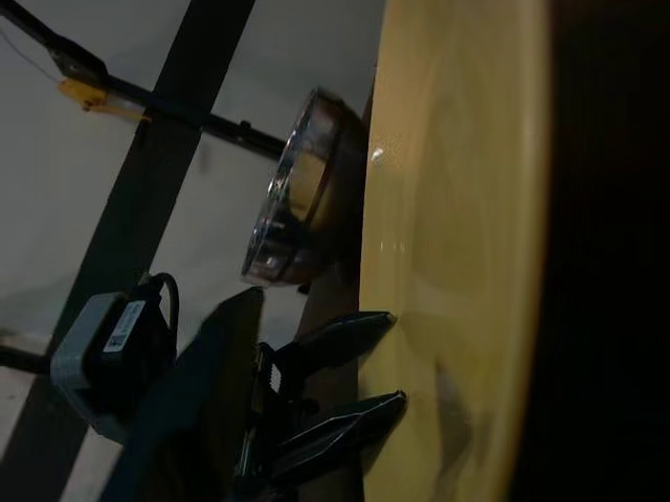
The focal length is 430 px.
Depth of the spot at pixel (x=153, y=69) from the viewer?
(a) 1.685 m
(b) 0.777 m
(b) 0.777 m
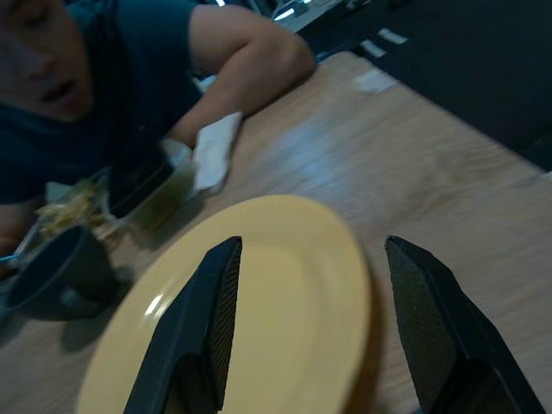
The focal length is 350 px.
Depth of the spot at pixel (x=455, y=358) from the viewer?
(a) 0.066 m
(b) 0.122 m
(a) 0.066 m
